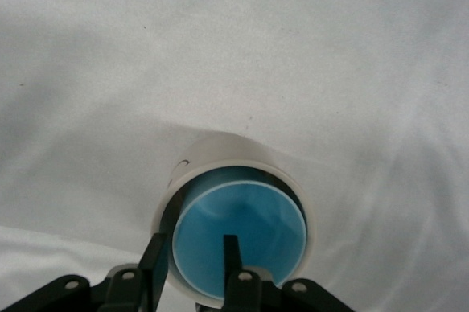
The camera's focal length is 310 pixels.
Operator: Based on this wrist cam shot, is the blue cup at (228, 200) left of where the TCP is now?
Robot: No.
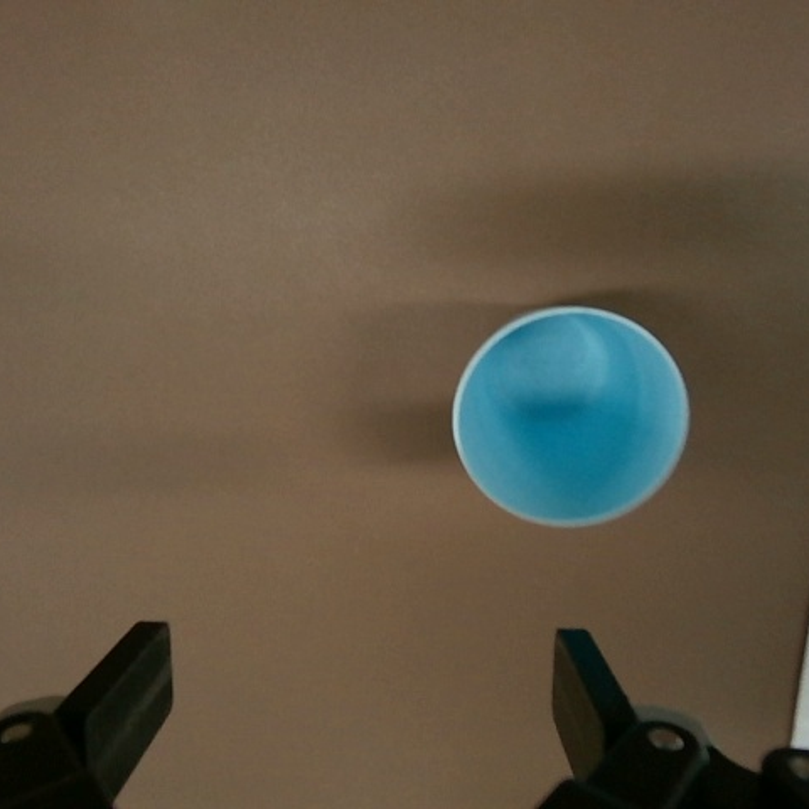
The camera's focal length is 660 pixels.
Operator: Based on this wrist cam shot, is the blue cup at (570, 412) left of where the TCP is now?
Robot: No.
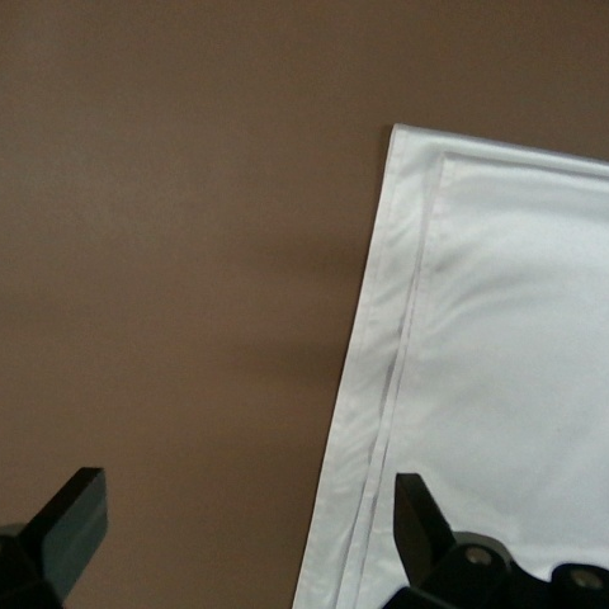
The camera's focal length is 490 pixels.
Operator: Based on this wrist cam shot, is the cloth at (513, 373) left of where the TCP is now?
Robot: No.
